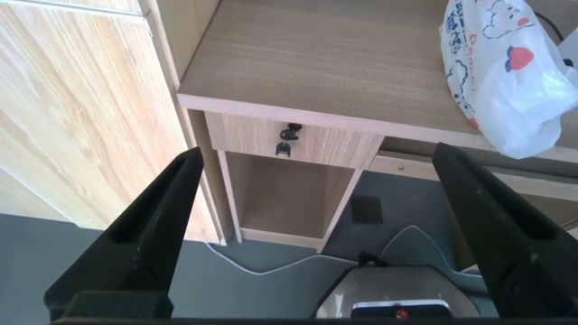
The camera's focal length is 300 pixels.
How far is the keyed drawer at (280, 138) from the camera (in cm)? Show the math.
Real span ≈ 28.8 cm
Opposite edges: (209, 129), (375, 152)
Span in the image = √((375 − 209)² + (152 − 129)²) = 168 px
Distance = focal length × real span / span in the image = 300 × 28.8 / 168 = 51.4 cm
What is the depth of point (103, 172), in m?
0.663
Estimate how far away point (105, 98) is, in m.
0.468
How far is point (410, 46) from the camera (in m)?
0.536
